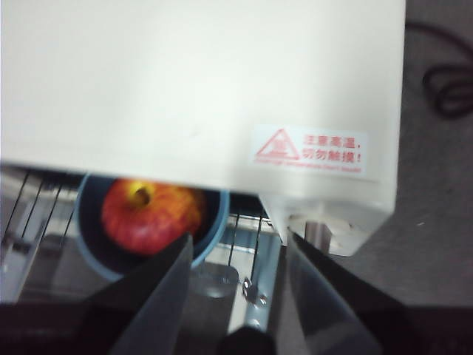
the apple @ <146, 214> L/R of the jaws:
left
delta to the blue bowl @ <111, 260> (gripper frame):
left: 9.3 centimeters; down: 7.0 centimeters; forward: 8.5 centimeters
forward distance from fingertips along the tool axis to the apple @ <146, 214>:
9.5 centimeters
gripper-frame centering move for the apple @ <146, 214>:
left: 6.7 centimeters; down: 3.8 centimeters
